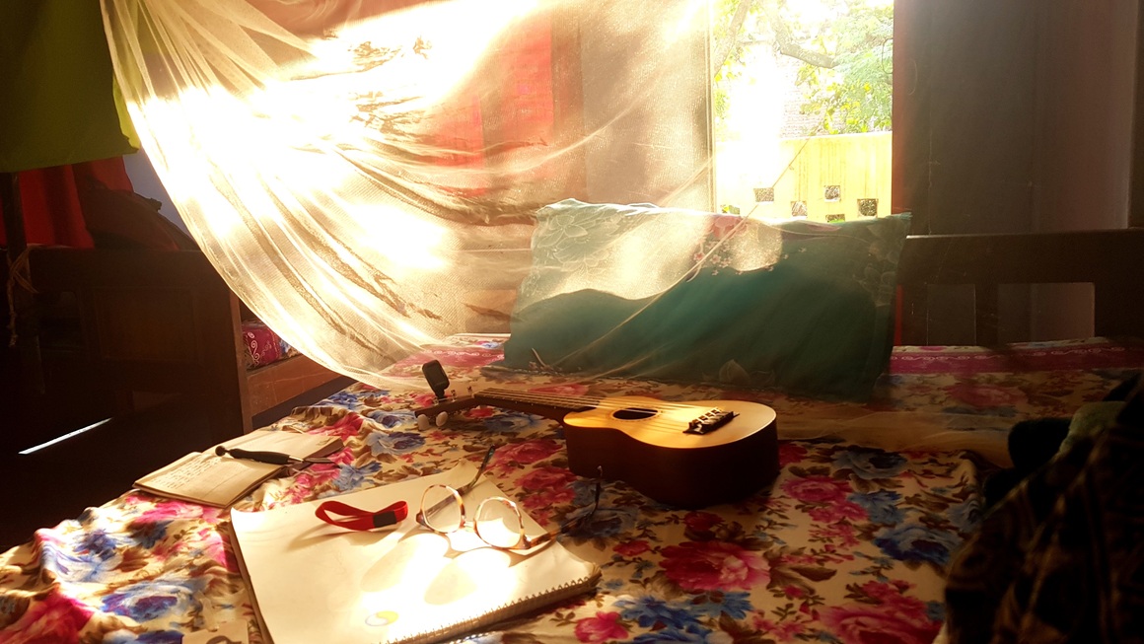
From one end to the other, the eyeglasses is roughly 0.19 meters.
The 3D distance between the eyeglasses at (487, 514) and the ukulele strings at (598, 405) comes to 0.26 meters.
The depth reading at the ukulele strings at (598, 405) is 1.44 meters.
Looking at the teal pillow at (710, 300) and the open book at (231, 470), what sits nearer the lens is the open book.
